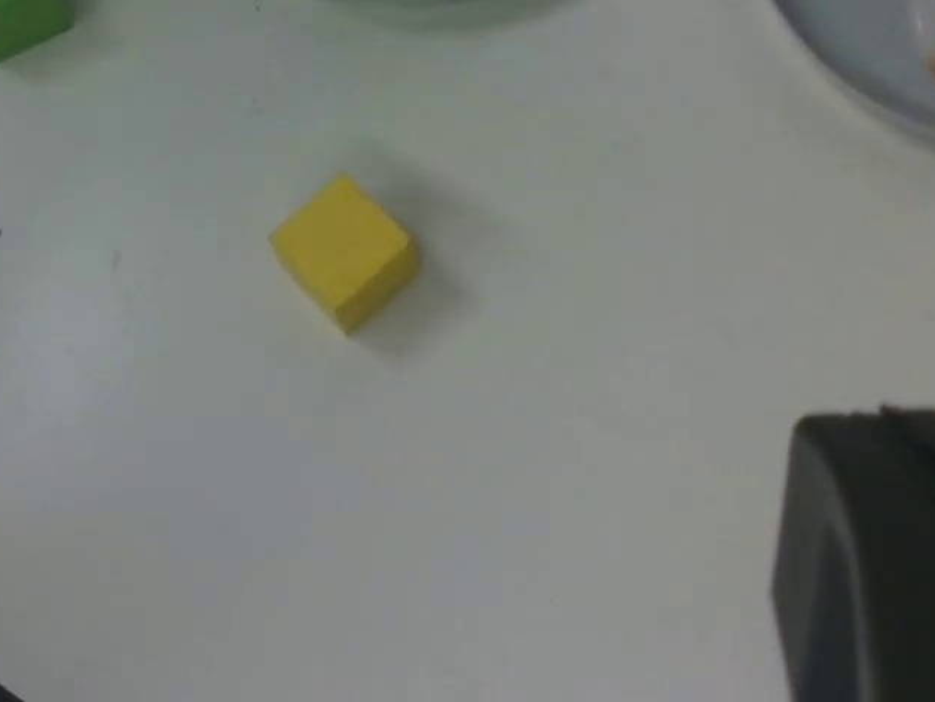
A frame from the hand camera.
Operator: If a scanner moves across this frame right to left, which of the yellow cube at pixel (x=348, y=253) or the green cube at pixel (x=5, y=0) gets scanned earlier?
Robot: The yellow cube.
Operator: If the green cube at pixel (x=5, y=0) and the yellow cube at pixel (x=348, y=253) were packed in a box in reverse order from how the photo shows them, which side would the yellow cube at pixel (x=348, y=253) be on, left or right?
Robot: Left.
